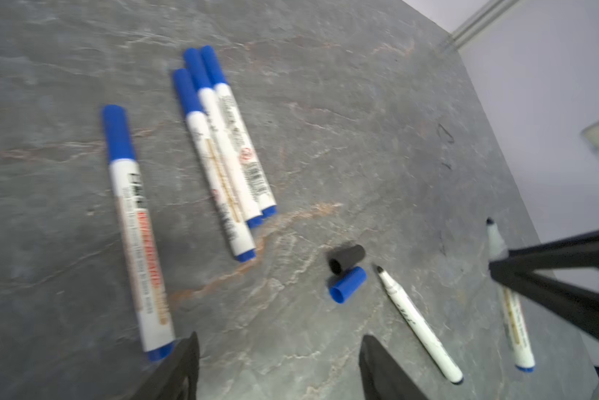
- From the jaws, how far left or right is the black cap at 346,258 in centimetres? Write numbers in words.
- Right six centimetres.
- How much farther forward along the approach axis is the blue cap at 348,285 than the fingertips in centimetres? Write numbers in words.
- Nine centimetres.
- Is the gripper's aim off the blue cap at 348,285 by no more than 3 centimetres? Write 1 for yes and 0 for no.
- 0
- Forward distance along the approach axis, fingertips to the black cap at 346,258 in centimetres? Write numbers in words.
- Ten centimetres.
